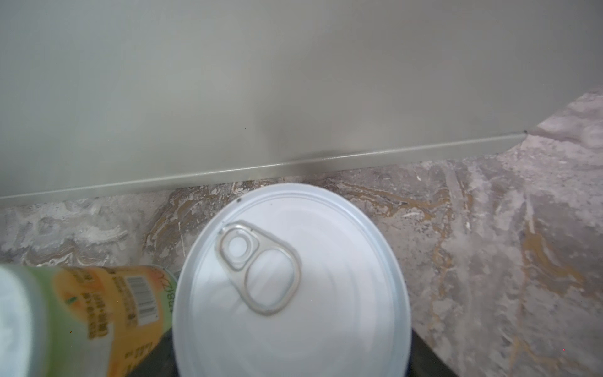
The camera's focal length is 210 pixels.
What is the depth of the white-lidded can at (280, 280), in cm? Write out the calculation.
Real size ≈ 7.3 cm
Edge pixels: (179, 280), (403, 280)
Size in pixels = 403 − 179 = 224 px
Depth = focal length × real size / size in pixels = 210 × 7.3 / 224 = 6.8 cm
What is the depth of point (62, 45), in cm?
6.3
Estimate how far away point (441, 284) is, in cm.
12.2
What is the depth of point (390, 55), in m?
0.07
